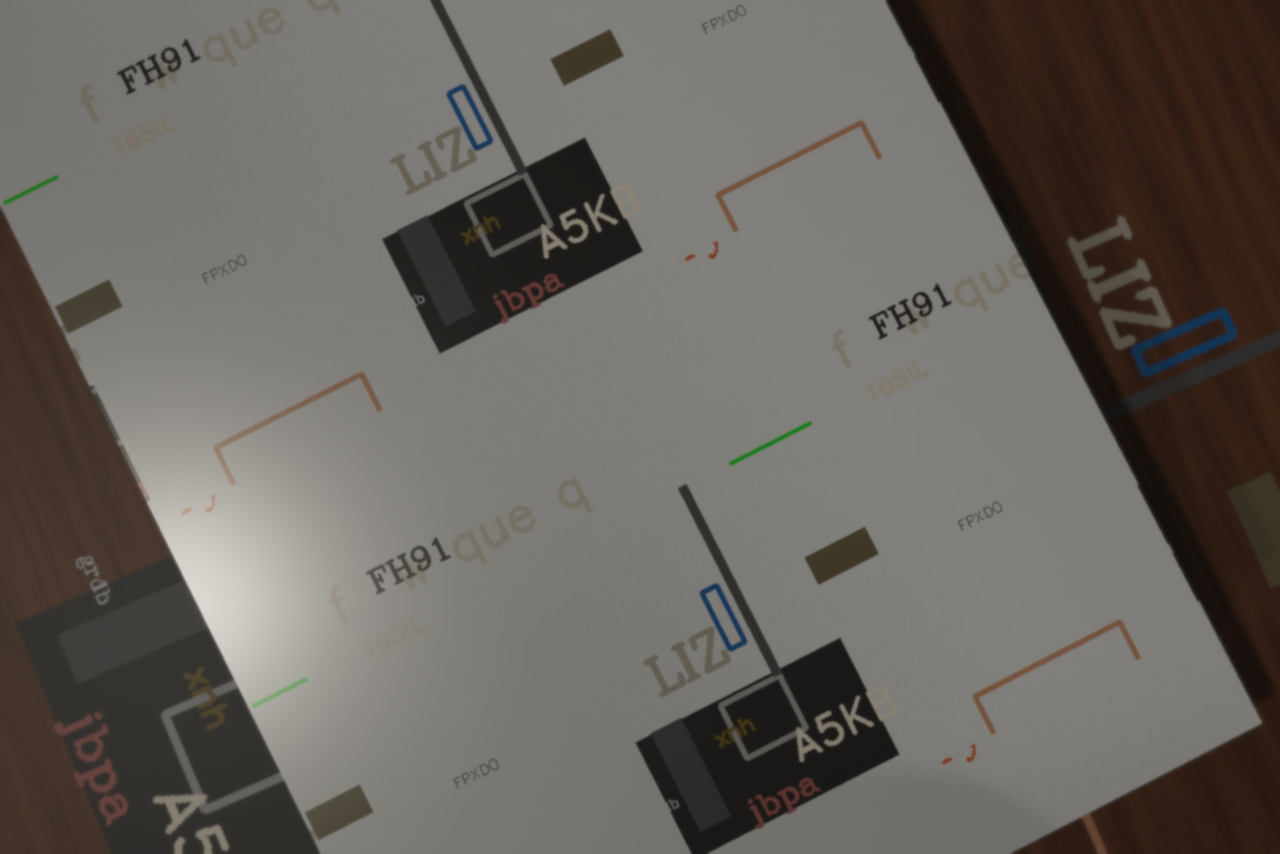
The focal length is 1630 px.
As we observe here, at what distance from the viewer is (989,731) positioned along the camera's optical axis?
292 mm

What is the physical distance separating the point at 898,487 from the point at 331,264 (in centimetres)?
11.0

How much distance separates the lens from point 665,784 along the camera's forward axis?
29.1cm

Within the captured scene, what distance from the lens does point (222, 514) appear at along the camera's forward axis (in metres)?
0.293

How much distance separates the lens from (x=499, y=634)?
0.958 ft

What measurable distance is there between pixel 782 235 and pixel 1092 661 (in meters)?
0.095

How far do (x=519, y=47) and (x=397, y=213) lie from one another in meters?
0.038

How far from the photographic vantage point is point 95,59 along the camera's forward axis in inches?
11.66

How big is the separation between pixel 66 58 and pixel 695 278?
121 mm

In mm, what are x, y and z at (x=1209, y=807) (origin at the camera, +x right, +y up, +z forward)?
(113, -76, 324)

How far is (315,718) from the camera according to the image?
29.1 cm

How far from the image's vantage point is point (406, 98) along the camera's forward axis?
11.66 inches

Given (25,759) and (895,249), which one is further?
(25,759)

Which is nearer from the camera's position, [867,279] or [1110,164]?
[867,279]

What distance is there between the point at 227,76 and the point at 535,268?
0.217 feet

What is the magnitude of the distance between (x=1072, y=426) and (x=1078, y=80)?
0.262 ft

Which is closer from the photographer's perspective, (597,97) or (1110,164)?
(597,97)

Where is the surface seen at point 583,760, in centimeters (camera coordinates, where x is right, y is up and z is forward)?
(-1.0, -6.0, 29.1)

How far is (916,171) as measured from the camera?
0.971 ft

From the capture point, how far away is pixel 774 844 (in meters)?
0.291

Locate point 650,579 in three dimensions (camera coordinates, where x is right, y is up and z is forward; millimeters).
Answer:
(2, -27, 293)
